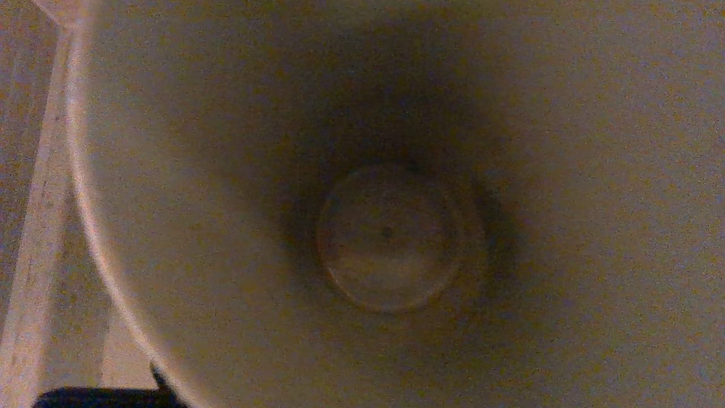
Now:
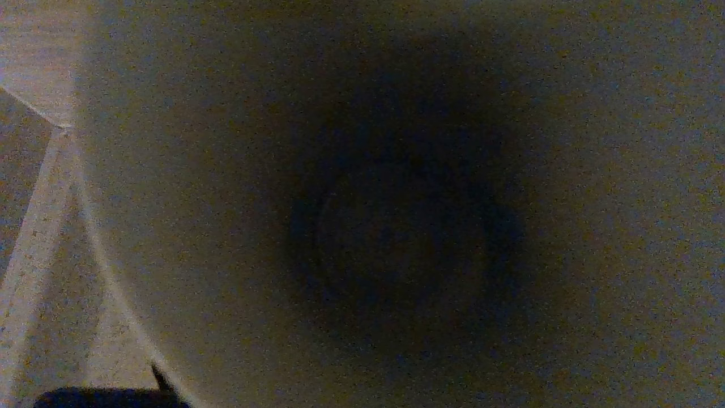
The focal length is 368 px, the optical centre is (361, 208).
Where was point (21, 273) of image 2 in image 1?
[53, 155]
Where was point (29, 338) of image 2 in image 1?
[68, 209]
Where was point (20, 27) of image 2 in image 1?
out of view
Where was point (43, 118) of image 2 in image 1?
[52, 21]
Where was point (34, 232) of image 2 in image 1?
[59, 122]
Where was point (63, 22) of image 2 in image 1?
out of view
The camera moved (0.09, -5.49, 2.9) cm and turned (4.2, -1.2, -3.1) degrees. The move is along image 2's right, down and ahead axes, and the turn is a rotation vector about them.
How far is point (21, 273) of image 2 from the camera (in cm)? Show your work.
Same point in image 1: (53, 155)
Lens distortion: small
Corrected for the turn = (53, 155) rotated by (-4.2, 1.2, 3.1) degrees = (71, 167)
Parallax in y = 167 - 273 = -106 px
Pixels from centre = 167 - 208 = -41 px
Depth = (focal length · move down - pixels from centre · move ahead) / parallax = (368 · (-5.49) - (-41) · 2.9) / (-106) = (-2020.32 - (-118.9)) / (-106) = -1901.42 / (-106) = 17.9 cm
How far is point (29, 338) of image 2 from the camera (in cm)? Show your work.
Same point in image 1: (68, 209)
Lens distortion: small
Corrected for the turn = (68, 209) rotated by (-4.2, 1.2, 3.1) degrees = (80, 220)
Parallax in y = 220 - 338 = -118 px
Pixels from centre = 220 - 208 = 12 px
Depth = (focal length · move down - pixels from centre · move ahead) / parallax = (368 · (-5.49) - 12 · 2.9) / (-118) = (-2020.32 - 34.8) / (-118) = -2055.12 / (-118) = 17.4 cm
